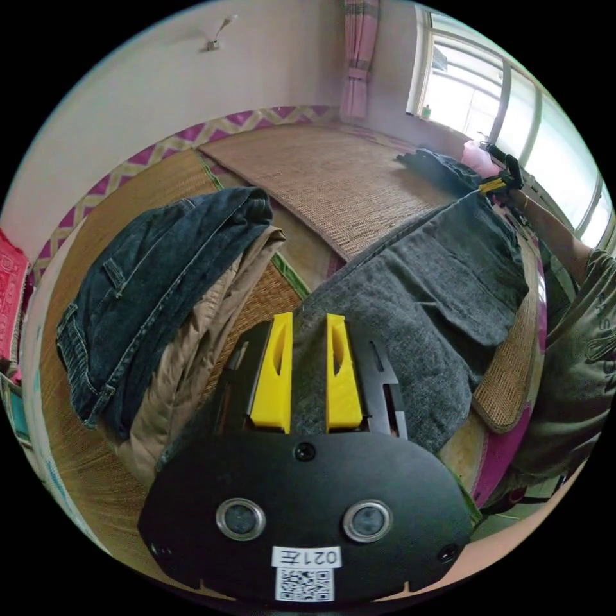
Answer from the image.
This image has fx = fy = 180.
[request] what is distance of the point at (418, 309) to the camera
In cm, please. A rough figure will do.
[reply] About 24 cm.
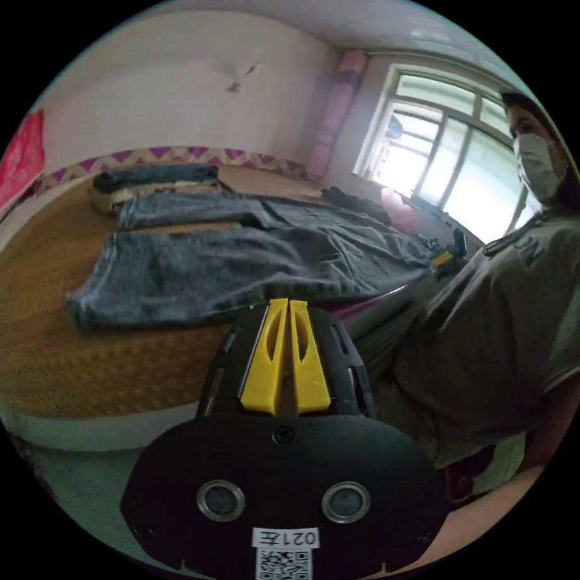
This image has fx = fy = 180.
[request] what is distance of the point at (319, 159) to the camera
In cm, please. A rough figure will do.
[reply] About 197 cm.
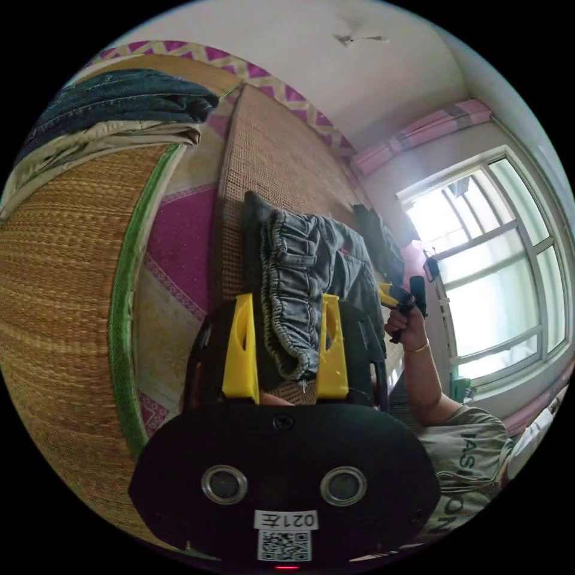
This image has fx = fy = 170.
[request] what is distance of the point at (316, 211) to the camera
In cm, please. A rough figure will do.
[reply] About 47 cm.
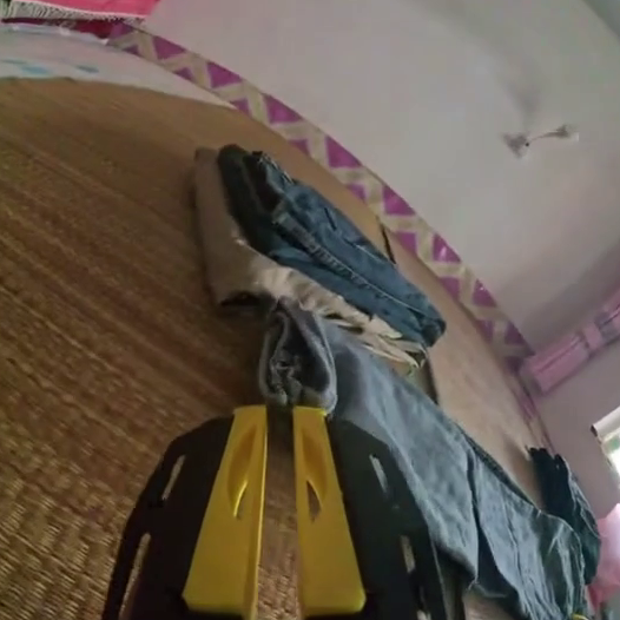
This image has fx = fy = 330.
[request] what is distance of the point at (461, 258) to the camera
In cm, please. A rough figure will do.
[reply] About 211 cm.
